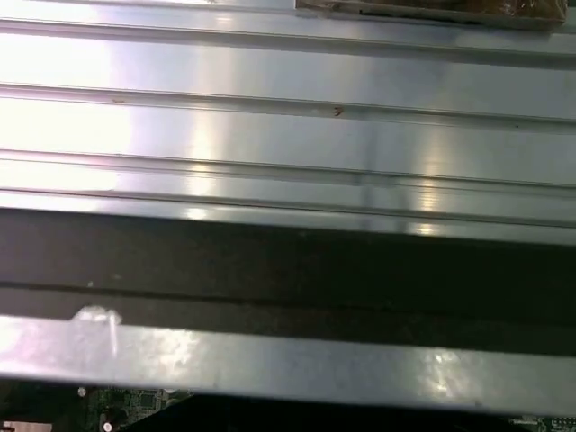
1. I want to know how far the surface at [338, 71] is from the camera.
21.9 cm
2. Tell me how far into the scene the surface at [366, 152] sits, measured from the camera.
22.0 cm
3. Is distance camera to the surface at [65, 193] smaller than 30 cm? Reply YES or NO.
YES
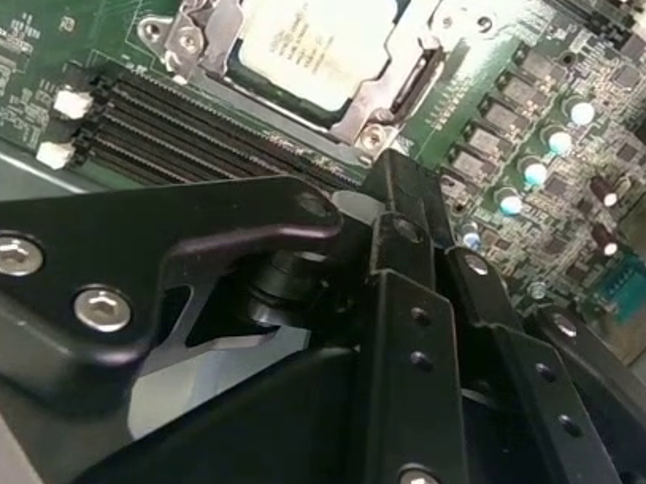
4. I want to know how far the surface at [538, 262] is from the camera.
25.4 cm
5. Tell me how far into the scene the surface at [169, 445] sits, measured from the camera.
6.6 cm
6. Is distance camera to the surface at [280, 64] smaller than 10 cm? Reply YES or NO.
NO
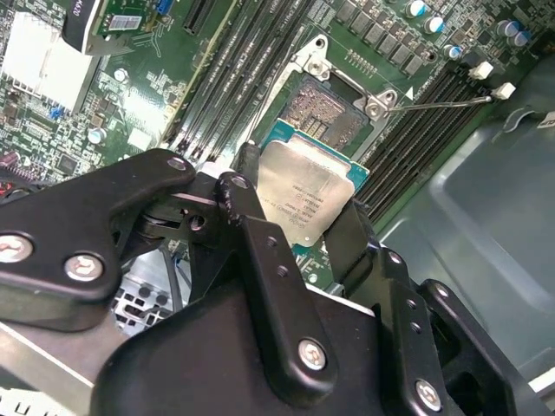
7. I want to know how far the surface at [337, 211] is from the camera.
14.9 cm
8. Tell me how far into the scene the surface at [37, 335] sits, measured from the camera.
5.6 cm
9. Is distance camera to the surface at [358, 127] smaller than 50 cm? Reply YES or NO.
YES
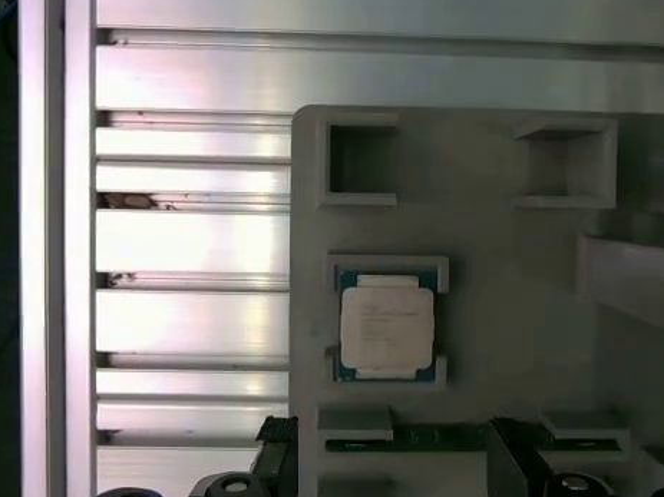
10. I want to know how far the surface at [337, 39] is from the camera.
27.2 cm
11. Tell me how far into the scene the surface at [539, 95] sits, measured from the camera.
27.1 cm
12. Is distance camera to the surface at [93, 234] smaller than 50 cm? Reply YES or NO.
YES
